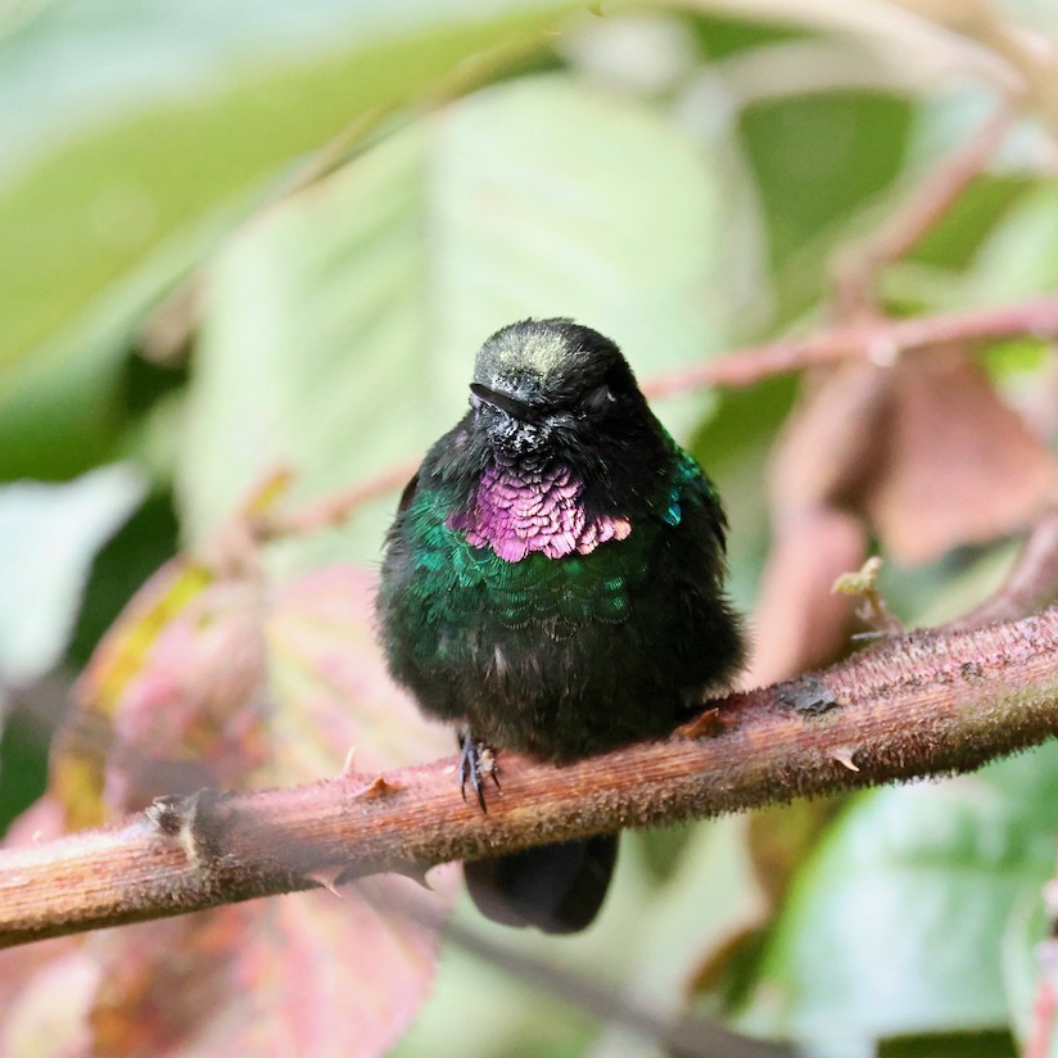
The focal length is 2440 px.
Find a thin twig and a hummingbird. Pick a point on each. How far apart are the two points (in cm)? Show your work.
Thin twig: pixel (894, 340), depth ≈ 29.3 cm
Hummingbird: pixel (556, 587), depth ≈ 28.4 cm
Difference across the image ≈ 5.0 cm
Depth difference = 29.3 - 28.4 = 0.9 cm
Straight-line distance = √(difference across the image² + depth difference²) = √(5.0² + 0.9²) = 5.1 cm
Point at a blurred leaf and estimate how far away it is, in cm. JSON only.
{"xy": [444, 280], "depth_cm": 33.6}
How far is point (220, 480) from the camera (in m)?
0.33
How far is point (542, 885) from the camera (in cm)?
29.9
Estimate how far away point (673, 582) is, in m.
0.28
